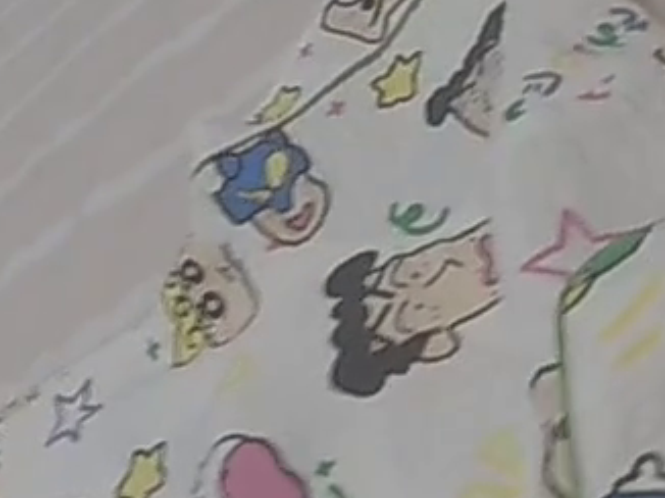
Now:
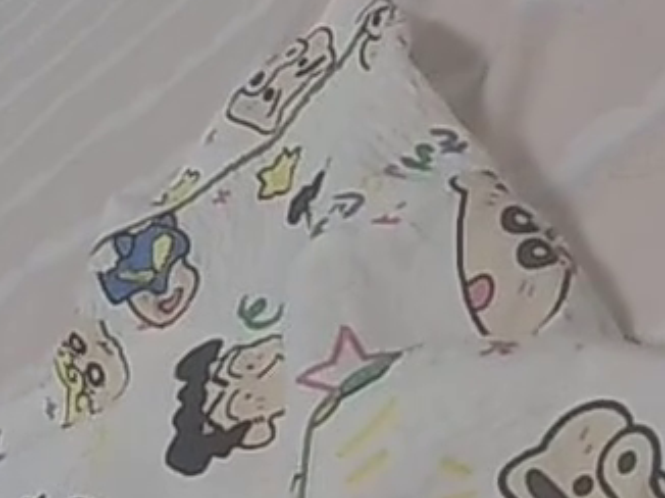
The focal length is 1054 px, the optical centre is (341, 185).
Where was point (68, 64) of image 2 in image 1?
[85, 7]
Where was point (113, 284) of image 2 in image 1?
[229, 205]
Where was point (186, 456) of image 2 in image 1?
[355, 376]
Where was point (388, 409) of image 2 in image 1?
[652, 284]
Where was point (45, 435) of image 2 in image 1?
[154, 378]
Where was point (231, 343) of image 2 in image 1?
[388, 253]
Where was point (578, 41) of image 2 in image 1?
out of view
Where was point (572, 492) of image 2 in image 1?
out of view
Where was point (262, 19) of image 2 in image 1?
out of view
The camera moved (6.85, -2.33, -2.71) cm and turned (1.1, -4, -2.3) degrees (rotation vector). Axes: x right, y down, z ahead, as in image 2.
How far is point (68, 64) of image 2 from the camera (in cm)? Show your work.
Match in image 1: (85, 7)
Lens distortion: small
Without the rotation = (85, 7) rotated by (-1.1, 4, 2.3) degrees = (169, 22)
Disparity in x = 169 - 68 = 101 px
Pixels from centre = 169 - 341 = -172 px
Depth = (focal length × move right - pixels from centre × move ahead) / disparity = (1054 × 6.85 - (-172) × (-2.71)) / 101 = (7219.9 - 466.12) / 101 = 6753.78 / 101 = 66.9 cm
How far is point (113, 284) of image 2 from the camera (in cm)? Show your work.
Match in image 1: (229, 205)
Lens distortion: small
Without the rotation = (229, 205) rotated by (-1.1, 4, 2.3) degrees = (302, 222)
Disparity in x = 302 - 113 = 189 px
Pixels from centre = 302 - 341 = -39 px
Depth = (focal length × move right - pixels from centre × move ahead) / disparity = (1054 × 6.85 - (-39) × (-2.71)) / 189 = (7219.9 - 105.69) / 189 = 7114.21 / 189 = 37.6 cm
